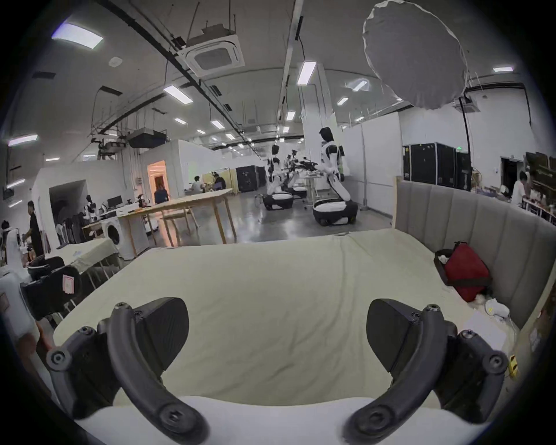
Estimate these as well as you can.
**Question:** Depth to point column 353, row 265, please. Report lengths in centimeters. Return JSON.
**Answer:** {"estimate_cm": 69.2}

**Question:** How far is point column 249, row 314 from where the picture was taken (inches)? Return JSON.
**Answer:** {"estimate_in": 19.4}

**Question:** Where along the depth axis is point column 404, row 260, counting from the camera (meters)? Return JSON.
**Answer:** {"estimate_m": 0.630}

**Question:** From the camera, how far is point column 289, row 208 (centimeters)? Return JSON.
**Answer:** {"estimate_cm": 392.6}

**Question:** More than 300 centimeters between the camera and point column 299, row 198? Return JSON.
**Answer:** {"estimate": true}

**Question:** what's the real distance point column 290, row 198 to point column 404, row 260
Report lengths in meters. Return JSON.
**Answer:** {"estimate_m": 3.256}

